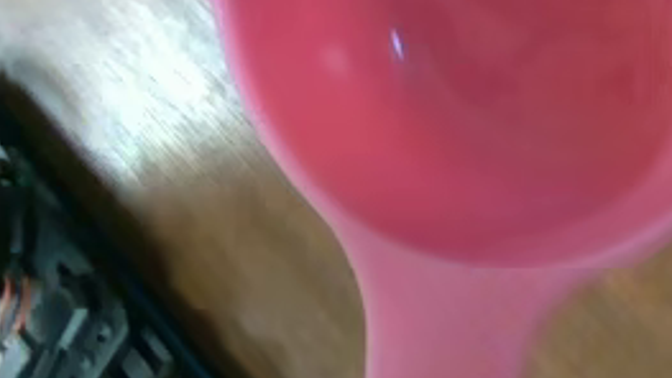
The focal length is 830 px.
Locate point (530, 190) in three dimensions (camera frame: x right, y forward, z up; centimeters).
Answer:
(2.6, 11.0, 0.0)

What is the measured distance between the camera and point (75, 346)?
39.5 centimetres

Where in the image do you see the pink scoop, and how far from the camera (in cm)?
[509, 21], 11.6 cm

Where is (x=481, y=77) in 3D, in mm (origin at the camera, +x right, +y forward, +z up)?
(21, 118, 16)

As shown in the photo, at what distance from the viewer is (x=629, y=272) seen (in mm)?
280

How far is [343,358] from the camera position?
349mm

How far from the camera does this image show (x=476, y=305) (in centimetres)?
9.3

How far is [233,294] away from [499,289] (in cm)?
30.2

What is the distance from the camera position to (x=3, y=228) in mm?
410

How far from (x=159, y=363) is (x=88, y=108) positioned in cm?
14.2

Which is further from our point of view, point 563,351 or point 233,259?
point 233,259

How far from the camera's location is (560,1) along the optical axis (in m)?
0.113

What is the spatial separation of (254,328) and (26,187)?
0.451ft

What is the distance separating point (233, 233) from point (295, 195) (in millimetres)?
39

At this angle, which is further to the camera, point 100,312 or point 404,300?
point 100,312

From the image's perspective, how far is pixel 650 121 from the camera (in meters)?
0.109

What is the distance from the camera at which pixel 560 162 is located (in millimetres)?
112

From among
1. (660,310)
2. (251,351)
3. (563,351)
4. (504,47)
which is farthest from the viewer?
(251,351)
